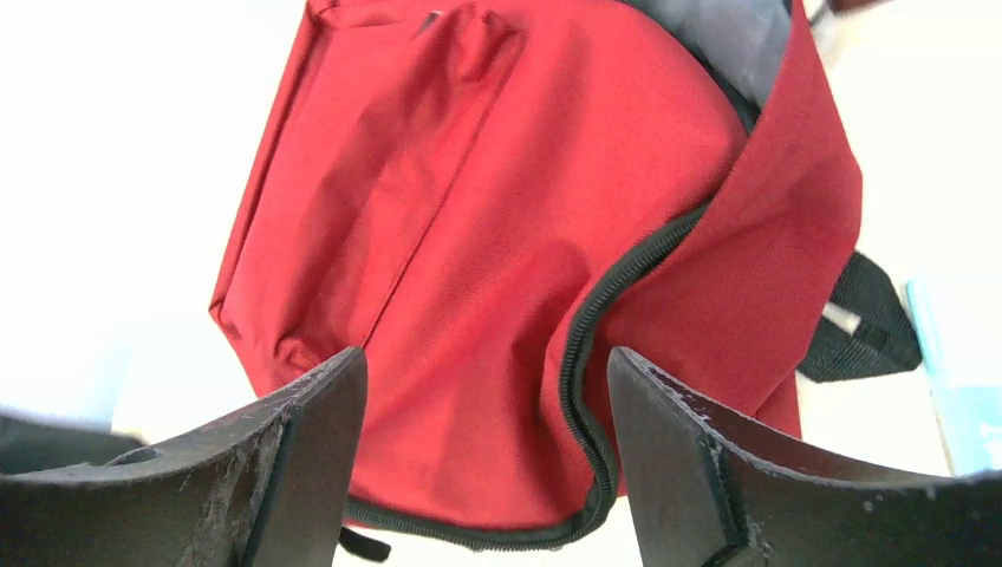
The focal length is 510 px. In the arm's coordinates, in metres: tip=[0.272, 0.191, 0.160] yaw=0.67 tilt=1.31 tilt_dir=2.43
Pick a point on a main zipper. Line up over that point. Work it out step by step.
Main zipper: pixel (645, 256)
Where the gripper would land: (555, 381)
Error right in the picture ≈ 0.038 m
Error up in the picture ≈ 0.037 m
Picture right, in the arm's axes = (cos(yaw), sin(yaw)) = (cos(0.67), sin(0.67)) = (0.784, 0.621)
Picture up, in the arm's axes = (-sin(yaw), cos(yaw)) = (-0.621, 0.784)
Move = error right · picture right + error up · picture up = 0.038 · (0.784, 0.621) + 0.037 · (-0.621, 0.784) = (0.007, 0.053) m
Goal = tip + move = (0.272, 0.191) + (0.007, 0.053) = (0.279, 0.244) m
Length of the move = √(0.007² + 0.053²) = 0.053 m
Lined up to begin with (within 0.02 m)? 0.053 ≥ 0.02, so no
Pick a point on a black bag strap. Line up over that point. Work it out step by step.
Black bag strap: pixel (874, 351)
Where the gripper would land: (555, 381)
Error right in the picture ≈ 0.098 m
Error up in the picture ≈ 0.016 m
Picture right, in the arm's axes = (cos(yaw), sin(yaw)) = (cos(0.67), sin(0.67)) = (0.784, 0.621)
Picture up, in the arm's axes = (-sin(yaw), cos(yaw)) = (-0.621, 0.784)
Move = error right · picture right + error up · picture up = 0.098 · (0.784, 0.621) + 0.016 · (-0.621, 0.784) = (0.067, 0.073) m
Goal = tip + move = (0.272, 0.191) + (0.067, 0.073) = (0.339, 0.264) m
Length of the move = √(0.067² + 0.073²) = 0.099 m
Lined up to begin with (within 0.02 m)? 0.099 ≥ 0.02, so no
